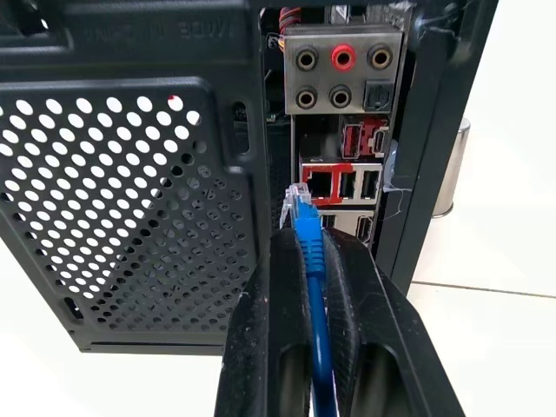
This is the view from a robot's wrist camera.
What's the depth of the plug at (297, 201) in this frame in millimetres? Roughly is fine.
110 mm.

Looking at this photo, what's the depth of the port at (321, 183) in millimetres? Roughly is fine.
139 mm.

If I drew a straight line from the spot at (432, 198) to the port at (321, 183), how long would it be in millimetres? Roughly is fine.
45 mm.

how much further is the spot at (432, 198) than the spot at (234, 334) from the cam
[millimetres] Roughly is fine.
74 mm.

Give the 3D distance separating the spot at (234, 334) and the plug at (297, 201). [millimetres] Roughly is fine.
56 mm.

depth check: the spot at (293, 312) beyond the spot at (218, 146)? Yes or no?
No.

